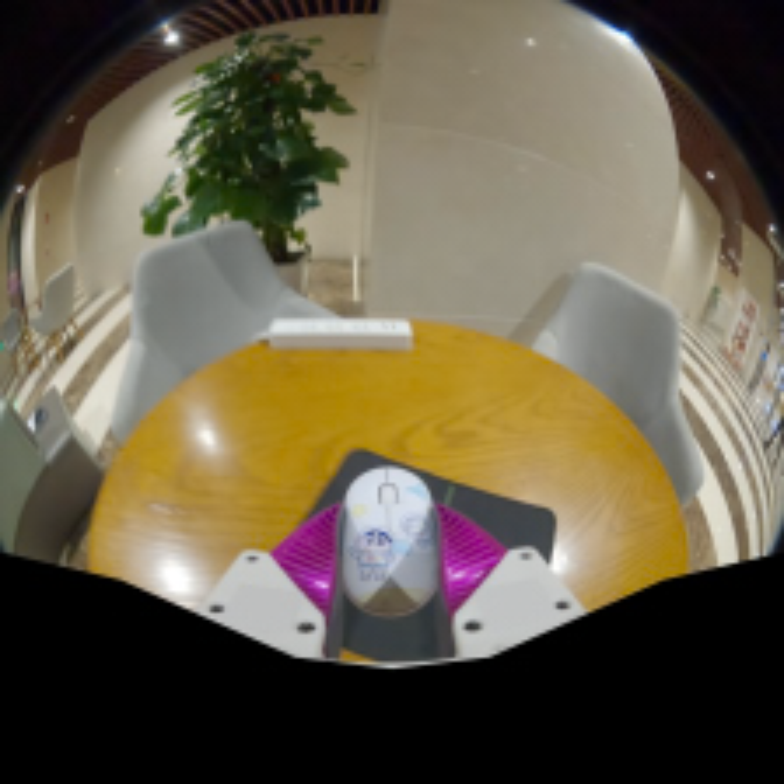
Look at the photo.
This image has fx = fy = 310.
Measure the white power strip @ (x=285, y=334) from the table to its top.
0.031 meters.
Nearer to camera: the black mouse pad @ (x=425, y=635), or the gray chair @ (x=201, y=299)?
The black mouse pad.
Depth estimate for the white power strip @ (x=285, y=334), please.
0.471 meters.
